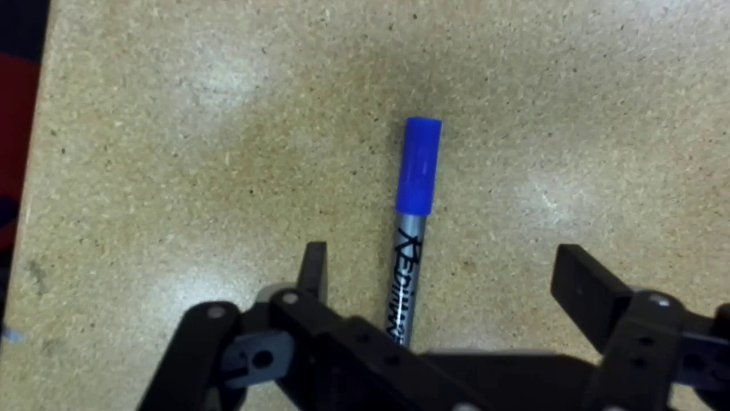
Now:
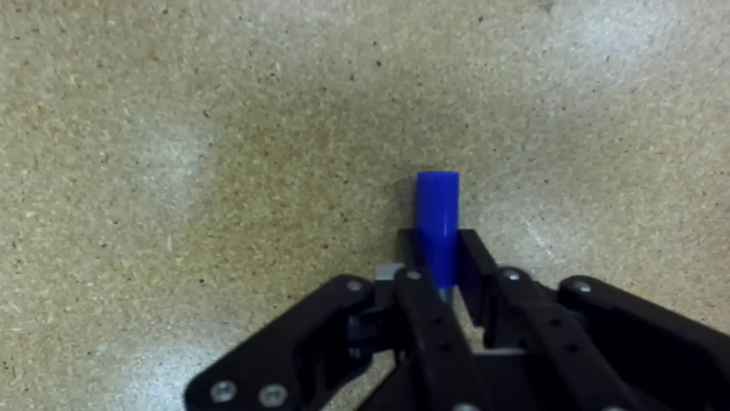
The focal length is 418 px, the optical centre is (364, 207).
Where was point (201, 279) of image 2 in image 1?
[250, 190]
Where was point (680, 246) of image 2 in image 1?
[661, 202]
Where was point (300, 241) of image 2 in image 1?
[334, 167]
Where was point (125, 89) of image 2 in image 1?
[199, 23]
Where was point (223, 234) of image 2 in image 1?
[271, 155]
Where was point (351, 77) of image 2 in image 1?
[390, 28]
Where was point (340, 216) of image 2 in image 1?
[368, 149]
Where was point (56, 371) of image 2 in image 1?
[135, 252]
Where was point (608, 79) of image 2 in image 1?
[620, 46]
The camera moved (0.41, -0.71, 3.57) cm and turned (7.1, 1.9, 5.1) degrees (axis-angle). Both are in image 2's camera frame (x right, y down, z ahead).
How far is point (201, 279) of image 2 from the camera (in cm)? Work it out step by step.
Match in image 1: (250, 190)
Lens distortion: small
Corrected for the turn = (250, 190) rotated by (-7.1, -1.9, -5.1) degrees = (236, 253)
Parallax in x = 236 − 201 = 35 px
Pixels from centre = 236 − 364 = -128 px
Depth = (focal length × move right − pixels from centre × move ahead) / parallax = (418 × 0.41 − (-128) × 3.57) / 35 = (171.38 − (-456.96)) / 35 = 628.34 / 35 = 18.0 cm
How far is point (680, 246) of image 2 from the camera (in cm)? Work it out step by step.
Match in image 1: (661, 202)
Lens distortion: small
Corrected for the turn = (661, 202) rotated by (-7.1, -1.9, -5.1) degrees = (642, 228)
Parallax in x = 642 − 680 = -38 px
Pixels from centre = 642 − 364 = 278 px
Depth = (focal length × move right − pixels from centre × move ahead) / parallax = (418 × 0.41 − 278 × 3.57) / (-38) = (171.38 − 992.46) / (-38) = -821.08 / (-38) = 21.6 cm
